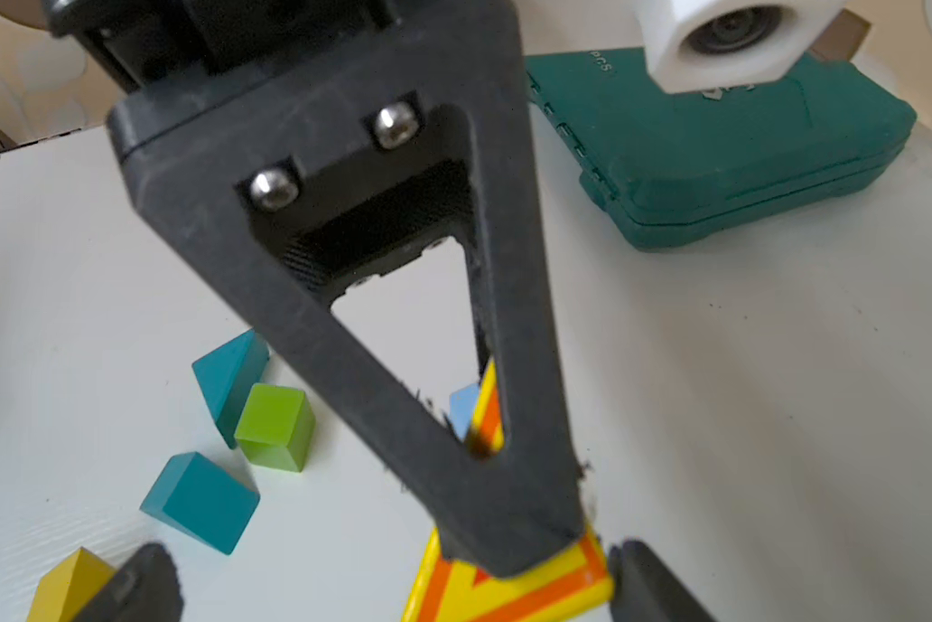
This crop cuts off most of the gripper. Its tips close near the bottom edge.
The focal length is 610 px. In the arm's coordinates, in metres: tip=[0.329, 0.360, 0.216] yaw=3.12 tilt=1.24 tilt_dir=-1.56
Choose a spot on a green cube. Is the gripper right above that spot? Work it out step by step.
Green cube: at (276, 424)
Where the gripper would land: (393, 616)
Offset right in the picture ≈ -0.071 m
Offset up in the picture ≈ 0.123 m
Picture right, in the arm's axes = (cos(yaw), sin(yaw)) = (cos(3.12), sin(3.12)) = (-1.000, 0.022)
Picture up, in the arm's axes = (-sin(yaw), cos(yaw)) = (-0.022, -1.000)
Move = offset right * picture right + offset up * picture up = -0.071 * (-1.000, 0.022) + 0.123 * (-0.022, -1.000) = (0.068, -0.125) m
Target = tip + move = (0.329, 0.360) + (0.068, -0.125) = (0.397, 0.235) m
Length of the move = sqrt(0.068^2 + (-0.125)^2) = 0.142 m
Lined up (within 0.02 m)? 0.142 >= 0.02, so no
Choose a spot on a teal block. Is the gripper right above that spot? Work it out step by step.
Teal block: at (199, 500)
Where the gripper would land: (393, 616)
Offset right in the picture ≈ -0.107 m
Offset up in the picture ≈ 0.091 m
Picture right, in the arm's axes = (cos(yaw), sin(yaw)) = (cos(3.12), sin(3.12)) = (-1.000, 0.022)
Picture up, in the arm's axes = (-sin(yaw), cos(yaw)) = (-0.022, -1.000)
Move = offset right * picture right + offset up * picture up = -0.107 * (-1.000, 0.022) + 0.091 * (-0.022, -1.000) = (0.105, -0.093) m
Target = tip + move = (0.329, 0.360) + (0.105, -0.093) = (0.434, 0.267) m
Length of the move = sqrt(0.105^2 + (-0.093)^2) = 0.140 m
Lined up (within 0.02 m)? 0.140 >= 0.02, so no
